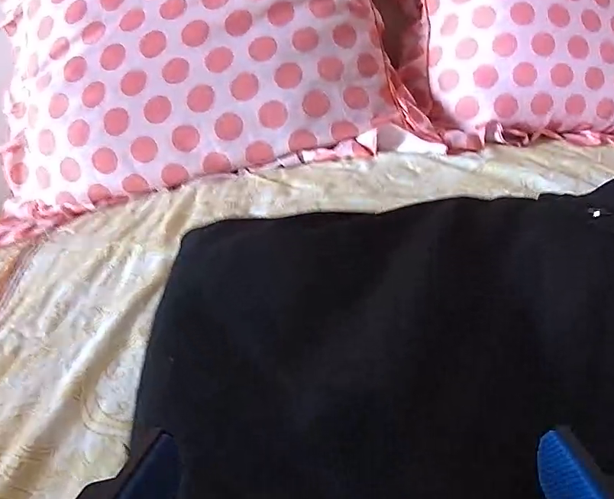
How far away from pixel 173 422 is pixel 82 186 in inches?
15.19

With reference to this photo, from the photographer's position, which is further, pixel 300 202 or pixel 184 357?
pixel 300 202

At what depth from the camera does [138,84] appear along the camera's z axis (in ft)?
1.453

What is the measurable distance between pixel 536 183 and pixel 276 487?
1.098 ft

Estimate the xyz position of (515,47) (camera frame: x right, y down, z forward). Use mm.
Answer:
(224, -233, 455)

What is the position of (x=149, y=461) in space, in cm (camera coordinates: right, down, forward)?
(-3.7, 4.6, 9.4)

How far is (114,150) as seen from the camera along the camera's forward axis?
45.4cm

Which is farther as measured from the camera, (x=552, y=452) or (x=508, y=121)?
(x=508, y=121)

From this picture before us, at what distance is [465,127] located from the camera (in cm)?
50.0

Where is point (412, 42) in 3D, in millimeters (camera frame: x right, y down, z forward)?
(124, -262, 538)

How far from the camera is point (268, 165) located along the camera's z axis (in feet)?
1.601

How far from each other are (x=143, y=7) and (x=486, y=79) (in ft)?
1.250

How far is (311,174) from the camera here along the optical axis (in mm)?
439

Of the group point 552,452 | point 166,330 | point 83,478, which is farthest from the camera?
point 166,330

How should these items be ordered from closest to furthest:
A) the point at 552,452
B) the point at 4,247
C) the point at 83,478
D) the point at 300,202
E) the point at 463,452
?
the point at 552,452, the point at 463,452, the point at 83,478, the point at 300,202, the point at 4,247

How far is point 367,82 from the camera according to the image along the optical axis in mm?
481

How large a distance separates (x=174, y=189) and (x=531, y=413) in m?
0.417

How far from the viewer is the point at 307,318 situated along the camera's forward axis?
193mm

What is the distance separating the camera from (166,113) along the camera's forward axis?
0.451m

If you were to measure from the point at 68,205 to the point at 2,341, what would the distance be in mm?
245

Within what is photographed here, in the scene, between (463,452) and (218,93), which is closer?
(463,452)

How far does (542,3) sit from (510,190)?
265mm

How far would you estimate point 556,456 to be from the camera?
3.59 inches
